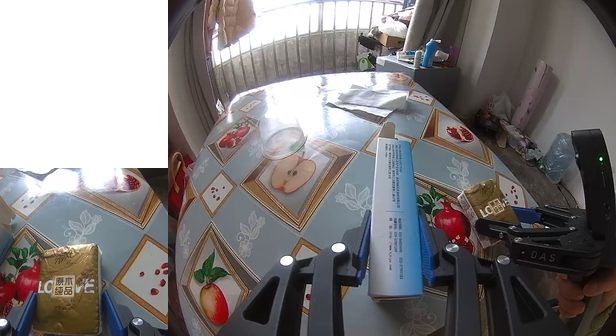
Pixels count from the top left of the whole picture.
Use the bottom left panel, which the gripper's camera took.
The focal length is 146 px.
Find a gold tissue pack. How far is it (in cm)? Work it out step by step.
Position in the image: (69, 287)
Opposite edges: (38, 289), (101, 289)
Apparent span = 101 - 38 = 63 px
Physical span ~ 4.9 cm
Depth = focal length * physical span / apparent span = 146 * 4.9 / 63 = 11.4 cm
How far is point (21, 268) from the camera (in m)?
0.16
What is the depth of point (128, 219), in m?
0.16
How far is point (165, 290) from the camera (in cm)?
11.3
